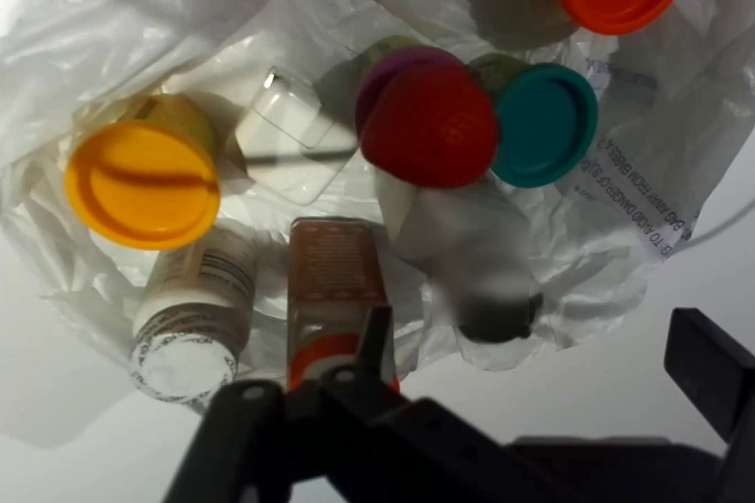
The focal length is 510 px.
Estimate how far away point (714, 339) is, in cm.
13.4
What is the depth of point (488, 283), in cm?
19.1
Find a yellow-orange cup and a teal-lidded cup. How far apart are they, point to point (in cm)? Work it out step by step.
Yellow-orange cup: pixel (144, 185), depth ≈ 19.1 cm
Teal-lidded cup: pixel (544, 126), depth ≈ 20.6 cm
Difference in the image plane ≈ 15.5 cm
Depth difference = 20.6 − 19.1 = 1.5 cm
Distance = √(difference in the image plane² + depth difference²) = √(15.5² + 1.5²) = 15.6 cm
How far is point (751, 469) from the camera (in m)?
0.079
